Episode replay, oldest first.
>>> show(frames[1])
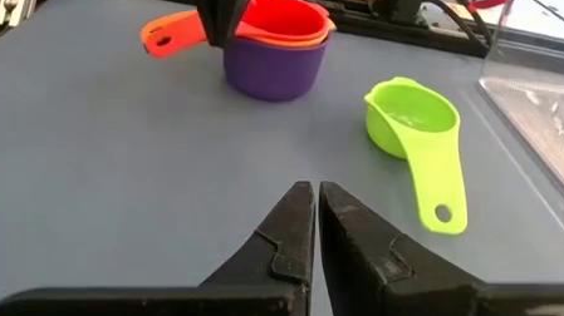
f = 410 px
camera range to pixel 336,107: 336 mm
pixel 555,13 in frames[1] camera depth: 306 mm
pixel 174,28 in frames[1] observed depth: 278 mm
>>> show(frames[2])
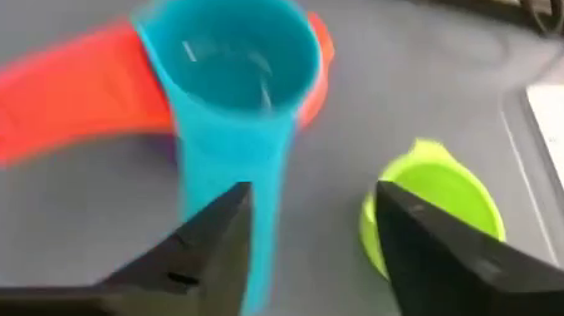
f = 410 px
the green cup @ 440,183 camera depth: 207 mm
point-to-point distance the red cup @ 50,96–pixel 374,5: 222 mm
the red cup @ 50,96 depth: 144 mm
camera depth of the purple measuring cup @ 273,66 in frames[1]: 293 mm
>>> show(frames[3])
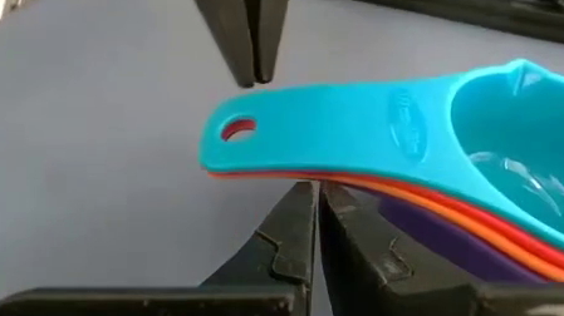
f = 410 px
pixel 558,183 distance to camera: 134 mm
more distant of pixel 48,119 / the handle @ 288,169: Pixel 48,119
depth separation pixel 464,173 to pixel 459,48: 155 mm
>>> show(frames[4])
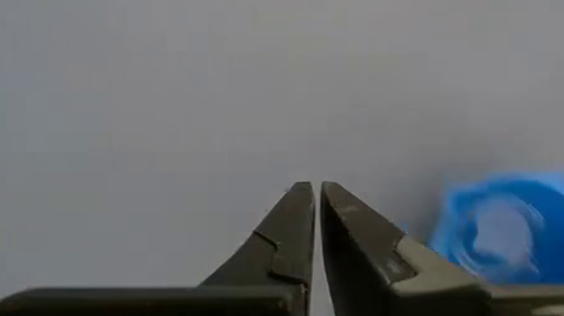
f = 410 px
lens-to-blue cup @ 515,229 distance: 188 mm
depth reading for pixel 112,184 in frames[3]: 160 mm
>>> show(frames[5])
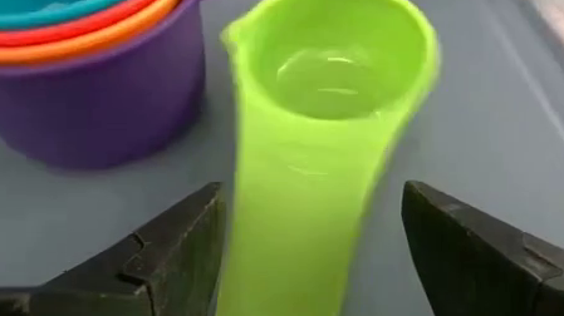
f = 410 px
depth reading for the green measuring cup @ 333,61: 161 mm
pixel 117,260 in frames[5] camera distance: 66 mm
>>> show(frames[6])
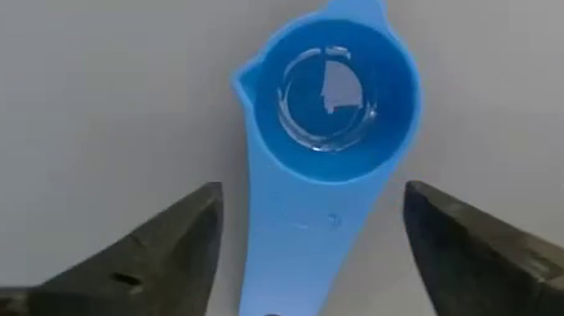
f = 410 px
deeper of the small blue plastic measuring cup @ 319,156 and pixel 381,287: Pixel 381,287
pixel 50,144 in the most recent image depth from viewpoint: 190 mm
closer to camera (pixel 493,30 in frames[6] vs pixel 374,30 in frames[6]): Pixel 374,30 in frames[6]
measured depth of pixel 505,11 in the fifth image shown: 203 mm
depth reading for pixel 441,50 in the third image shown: 251 mm
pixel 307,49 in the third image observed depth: 233 mm
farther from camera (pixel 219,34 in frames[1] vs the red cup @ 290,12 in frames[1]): The red cup @ 290,12 in frames[1]
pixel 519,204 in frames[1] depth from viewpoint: 282 mm
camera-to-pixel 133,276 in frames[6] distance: 61 mm
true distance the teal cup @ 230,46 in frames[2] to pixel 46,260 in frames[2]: 121 mm
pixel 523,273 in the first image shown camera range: 241 mm
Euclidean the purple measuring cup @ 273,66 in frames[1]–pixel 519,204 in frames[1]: 197 mm
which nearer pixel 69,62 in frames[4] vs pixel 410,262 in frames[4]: Pixel 410,262 in frames[4]
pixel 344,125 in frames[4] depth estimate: 223 mm
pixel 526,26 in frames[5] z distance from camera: 194 mm
